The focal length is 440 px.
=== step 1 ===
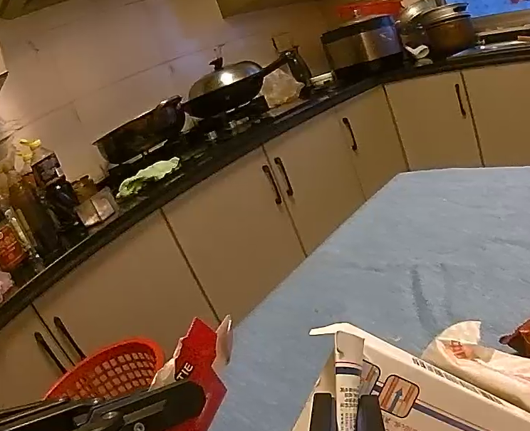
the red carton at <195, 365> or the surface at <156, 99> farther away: The surface at <156, 99>
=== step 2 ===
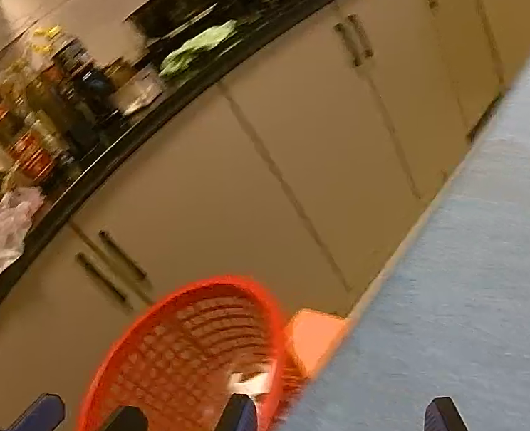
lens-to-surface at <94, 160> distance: 29 in
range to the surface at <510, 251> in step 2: 9 in
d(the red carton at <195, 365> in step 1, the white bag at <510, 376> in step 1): 6 in
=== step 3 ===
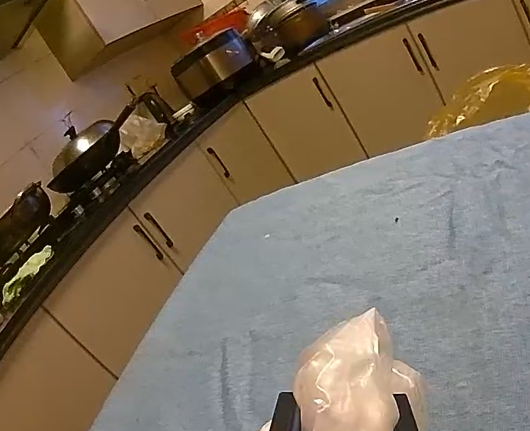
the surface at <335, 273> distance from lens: 14 in
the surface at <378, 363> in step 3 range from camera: 4 in
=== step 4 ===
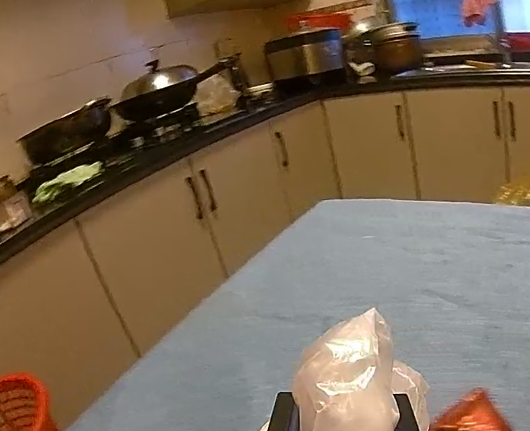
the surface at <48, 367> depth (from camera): 34 in
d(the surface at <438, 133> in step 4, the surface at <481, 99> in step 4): 8 in
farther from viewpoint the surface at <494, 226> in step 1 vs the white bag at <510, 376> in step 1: The surface at <494, 226> in step 1
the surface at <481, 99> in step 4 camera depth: 53 in
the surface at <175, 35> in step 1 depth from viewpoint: 67 in
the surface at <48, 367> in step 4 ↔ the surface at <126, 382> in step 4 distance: 26 in
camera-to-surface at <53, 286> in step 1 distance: 34 in
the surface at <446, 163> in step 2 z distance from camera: 55 in
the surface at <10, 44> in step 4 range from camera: 48 in
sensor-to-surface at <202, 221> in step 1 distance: 45 in
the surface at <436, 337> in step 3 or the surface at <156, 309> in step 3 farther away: The surface at <156, 309> in step 3
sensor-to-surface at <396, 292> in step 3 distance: 12 in
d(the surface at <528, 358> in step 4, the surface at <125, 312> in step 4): 38 in
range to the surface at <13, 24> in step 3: 51 in
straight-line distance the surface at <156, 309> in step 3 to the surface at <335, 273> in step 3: 37 in
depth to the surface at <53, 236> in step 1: 37 in
